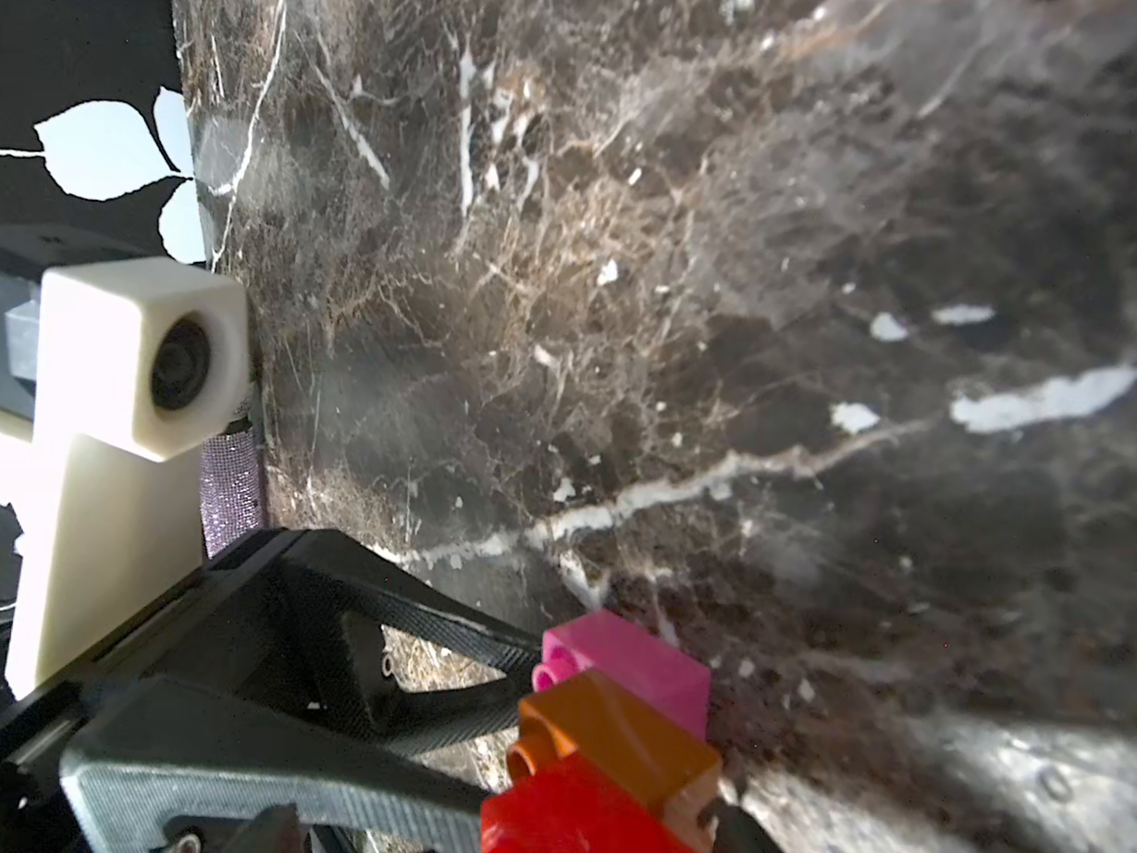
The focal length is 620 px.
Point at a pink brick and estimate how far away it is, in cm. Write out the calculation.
Position in the image: (601, 641)
Edges: (543, 641), (708, 691)
Apparent span = √((708 − 543)² + (691 − 641)²) = 172 px
True span ≈ 3.5 cm
Depth = focal length × true span / apparent span = 620 × 3.5 / 172 = 12.6 cm
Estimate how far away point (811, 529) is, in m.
0.106
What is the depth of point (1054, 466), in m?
0.078
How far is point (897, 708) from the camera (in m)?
0.098
